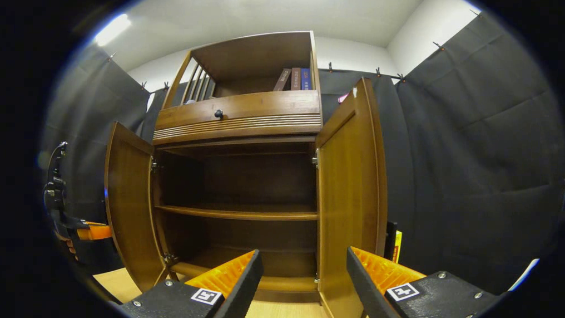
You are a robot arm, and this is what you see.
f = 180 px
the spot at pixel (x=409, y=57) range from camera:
151.6 cm
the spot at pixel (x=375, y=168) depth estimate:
16.8 cm
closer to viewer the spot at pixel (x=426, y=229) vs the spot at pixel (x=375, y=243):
the spot at pixel (x=375, y=243)
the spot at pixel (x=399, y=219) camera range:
92.5 cm
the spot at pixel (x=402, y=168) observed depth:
99.5 cm
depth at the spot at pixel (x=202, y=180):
90.5 cm
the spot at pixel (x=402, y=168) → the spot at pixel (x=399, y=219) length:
39.1 cm
